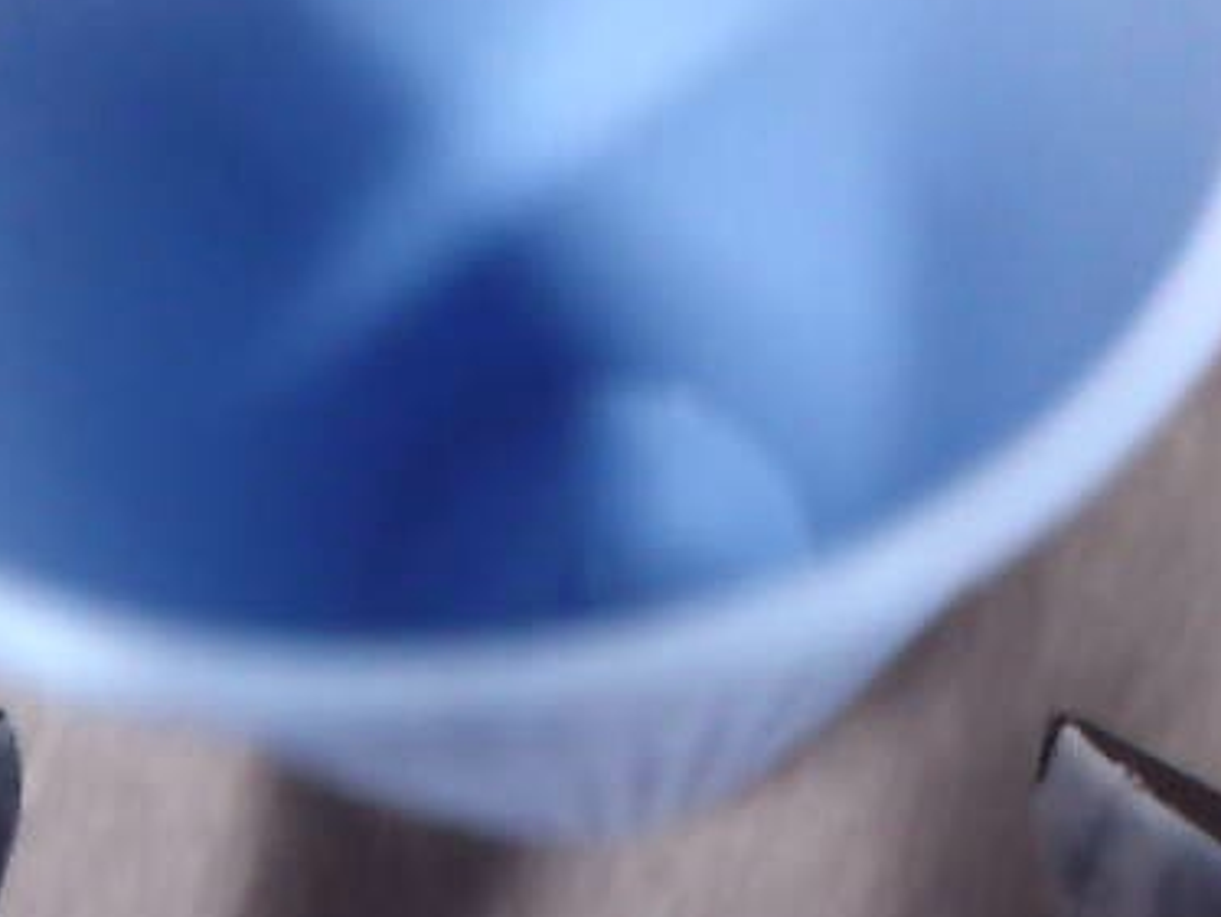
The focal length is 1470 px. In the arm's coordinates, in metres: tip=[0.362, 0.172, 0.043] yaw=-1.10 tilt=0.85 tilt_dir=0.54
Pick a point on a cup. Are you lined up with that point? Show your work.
Cup: at (416, 239)
Where the gripper would land if it went straight down: (547, 826)
Error right in the image ≈ -0.011 m
Error up in the image ≈ 0.048 m
Image right, in the arm's axes = (cos(yaw), sin(yaw)) = (cos(-1.10), sin(-1.10)) = (0.454, -0.891)
Image up, in the arm's axes = (-sin(yaw), cos(yaw)) = (0.891, 0.454)
Move = error right × image right + error up × image up = -0.011 × (0.454, -0.891) + 0.048 × (0.891, 0.454) = (0.038, 0.032) m
Target = tip + move = (0.362, 0.172) + (0.038, 0.032) = (0.400, 0.204) m
Length of the move = √(0.038² + 0.032²) = 0.050 m
Lined up (within 0.02 m)? 0.050 ≥ 0.02, so no
